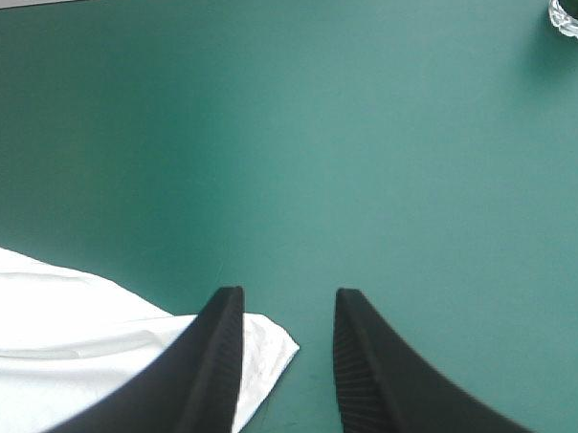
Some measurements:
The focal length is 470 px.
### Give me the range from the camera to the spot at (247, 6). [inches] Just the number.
19.0

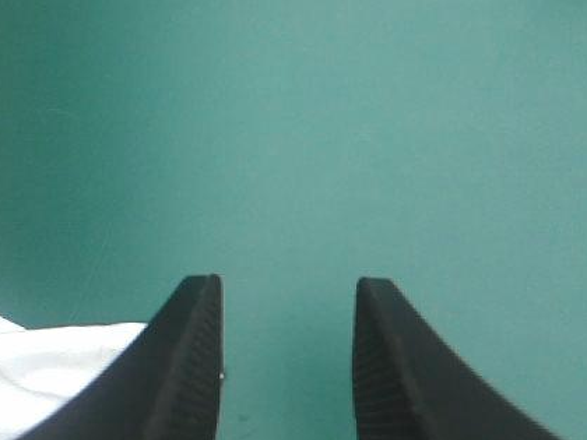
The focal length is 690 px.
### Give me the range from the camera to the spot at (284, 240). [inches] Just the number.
14.9

